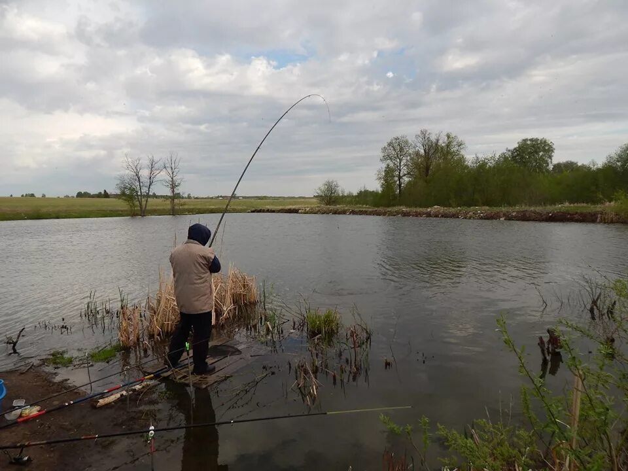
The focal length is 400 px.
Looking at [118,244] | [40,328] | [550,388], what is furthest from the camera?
[118,244]

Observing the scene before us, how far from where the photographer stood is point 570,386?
20.1ft

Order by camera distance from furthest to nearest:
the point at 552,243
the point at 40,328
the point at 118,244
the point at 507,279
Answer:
the point at 118,244 > the point at 552,243 > the point at 507,279 > the point at 40,328

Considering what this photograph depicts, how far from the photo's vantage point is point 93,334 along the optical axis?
895 cm

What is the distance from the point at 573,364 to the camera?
290 cm

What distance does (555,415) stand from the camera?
3.02 metres

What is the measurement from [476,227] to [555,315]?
23.2 metres

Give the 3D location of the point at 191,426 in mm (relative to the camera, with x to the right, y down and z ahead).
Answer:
(-1236, 1931, 4059)

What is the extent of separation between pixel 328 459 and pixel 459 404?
2190 mm

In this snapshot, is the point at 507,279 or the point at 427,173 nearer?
the point at 507,279

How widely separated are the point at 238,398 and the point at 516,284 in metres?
10.1

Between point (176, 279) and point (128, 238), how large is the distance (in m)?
26.4

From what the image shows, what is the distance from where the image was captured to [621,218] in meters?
29.1

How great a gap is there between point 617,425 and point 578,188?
145 ft

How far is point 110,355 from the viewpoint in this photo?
24.3 ft

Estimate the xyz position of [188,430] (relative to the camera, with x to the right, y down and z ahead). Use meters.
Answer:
(-1.57, 2.44, 5.03)

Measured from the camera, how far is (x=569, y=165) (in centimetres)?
6869

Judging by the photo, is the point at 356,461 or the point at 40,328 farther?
the point at 40,328

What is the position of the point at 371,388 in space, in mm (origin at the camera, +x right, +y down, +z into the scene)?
(883, 2367, 6184)

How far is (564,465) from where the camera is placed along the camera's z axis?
3137 mm

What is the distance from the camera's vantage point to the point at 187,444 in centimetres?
472

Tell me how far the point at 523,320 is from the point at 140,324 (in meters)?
8.68

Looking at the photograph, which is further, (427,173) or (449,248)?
(427,173)
